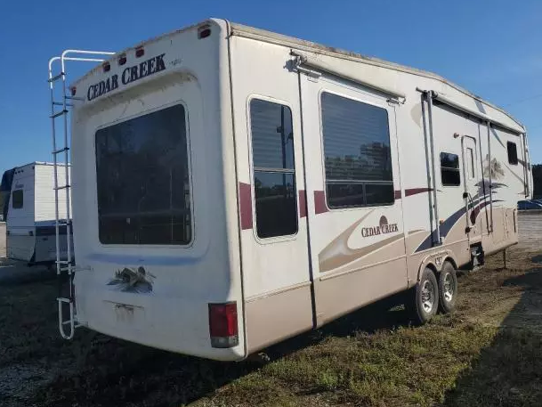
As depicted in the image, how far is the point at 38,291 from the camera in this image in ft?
32.5

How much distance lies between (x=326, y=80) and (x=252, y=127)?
1.18 m

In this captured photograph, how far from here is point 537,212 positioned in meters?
36.4

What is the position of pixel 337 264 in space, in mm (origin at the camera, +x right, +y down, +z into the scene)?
(612, 554, 4408)

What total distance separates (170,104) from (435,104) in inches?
158

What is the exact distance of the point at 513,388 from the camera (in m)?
4.00

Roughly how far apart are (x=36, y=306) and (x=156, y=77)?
595 cm

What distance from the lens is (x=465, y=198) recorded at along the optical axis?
279 inches

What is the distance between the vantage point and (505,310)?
21.5ft

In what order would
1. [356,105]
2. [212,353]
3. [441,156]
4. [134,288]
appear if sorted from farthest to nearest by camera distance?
[441,156]
[356,105]
[134,288]
[212,353]

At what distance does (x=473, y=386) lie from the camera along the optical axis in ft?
13.4

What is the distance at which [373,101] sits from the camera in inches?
204

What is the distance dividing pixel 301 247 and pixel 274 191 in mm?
544

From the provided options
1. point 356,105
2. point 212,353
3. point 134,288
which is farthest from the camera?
point 356,105

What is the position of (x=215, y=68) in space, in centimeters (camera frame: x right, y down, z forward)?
(-40, -99, 354)

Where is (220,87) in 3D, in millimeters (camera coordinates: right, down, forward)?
(-371, -846, 3526)

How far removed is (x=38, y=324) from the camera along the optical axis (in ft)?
22.6

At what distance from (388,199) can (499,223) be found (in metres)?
4.33

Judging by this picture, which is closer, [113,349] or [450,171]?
[113,349]

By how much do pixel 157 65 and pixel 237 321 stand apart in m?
2.13

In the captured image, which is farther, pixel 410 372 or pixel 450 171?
pixel 450 171

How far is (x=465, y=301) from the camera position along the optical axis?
7211 mm

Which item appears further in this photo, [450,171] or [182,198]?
[450,171]
